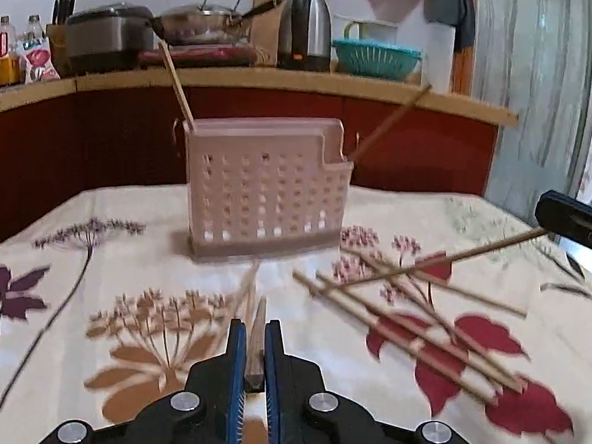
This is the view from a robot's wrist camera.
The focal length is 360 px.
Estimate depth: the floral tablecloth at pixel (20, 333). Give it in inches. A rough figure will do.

Around 11 in.

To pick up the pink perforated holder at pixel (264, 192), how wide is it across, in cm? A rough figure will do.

Around 18 cm.

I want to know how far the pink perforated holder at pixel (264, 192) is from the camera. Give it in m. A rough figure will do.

Around 0.37 m.

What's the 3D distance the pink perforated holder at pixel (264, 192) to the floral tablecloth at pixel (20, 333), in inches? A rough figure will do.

Around 11 in.

